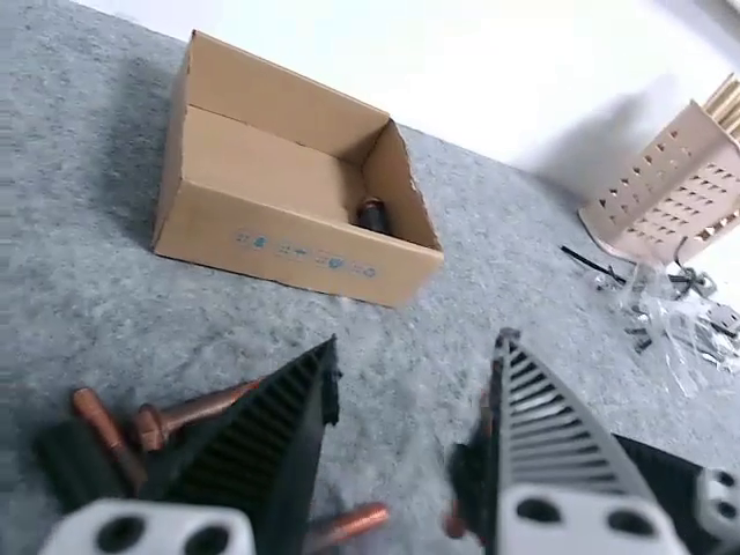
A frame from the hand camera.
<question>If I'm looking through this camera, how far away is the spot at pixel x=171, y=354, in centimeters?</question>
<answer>23.2 cm</answer>
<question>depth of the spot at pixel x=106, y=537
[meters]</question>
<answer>0.071 m</answer>
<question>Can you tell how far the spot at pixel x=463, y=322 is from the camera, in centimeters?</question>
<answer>35.8 cm</answer>
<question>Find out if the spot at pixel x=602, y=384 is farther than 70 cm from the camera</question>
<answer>No</answer>
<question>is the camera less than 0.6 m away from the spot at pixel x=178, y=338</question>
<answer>Yes</answer>
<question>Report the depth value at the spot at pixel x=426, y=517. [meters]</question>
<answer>0.245 m</answer>
